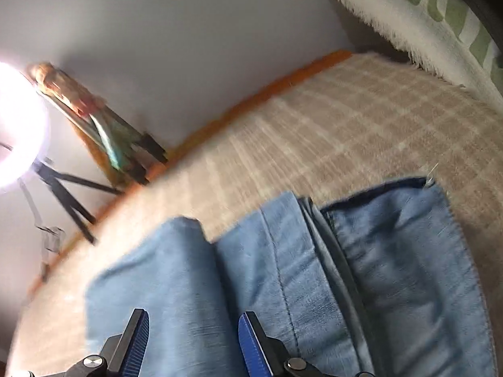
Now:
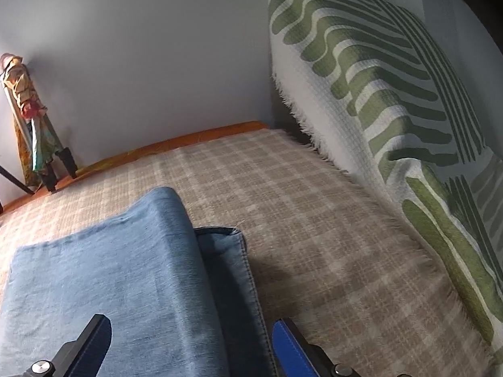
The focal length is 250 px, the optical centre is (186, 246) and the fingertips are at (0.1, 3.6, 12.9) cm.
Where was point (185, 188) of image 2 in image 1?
[311, 138]
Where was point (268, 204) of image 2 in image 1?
[416, 138]
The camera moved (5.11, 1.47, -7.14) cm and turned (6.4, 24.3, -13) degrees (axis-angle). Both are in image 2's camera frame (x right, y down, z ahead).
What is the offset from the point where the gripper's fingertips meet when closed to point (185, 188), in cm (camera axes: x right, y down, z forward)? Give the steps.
In image 1: (311, 138)
Lens distortion: too large to triangulate
Estimated depth ≈ 35.9 cm
Right of the camera ≈ -0.1 cm
Down from the camera ≈ -8.5 cm
From the fingertips = (right, down, depth) - fingertips = (-0.1, -8.5, 35.9) - (0.1, 3.6, 12.9) = (-0.2, -12.1, 23.0) cm
Between the fingers? no
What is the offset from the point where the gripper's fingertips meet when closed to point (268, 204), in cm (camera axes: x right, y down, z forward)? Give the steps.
In image 1: (416, 138)
Lens distortion: too large to triangulate
Estimated depth ≈ 30.0 cm
Right of the camera ≈ 10.3 cm
Down from the camera ≈ -5.3 cm
From the fingertips = (right, down, depth) - fingertips = (10.3, -5.3, 30.0) - (0.1, 3.6, 12.9) = (10.2, -8.9, 17.1) cm
Between the fingers? no
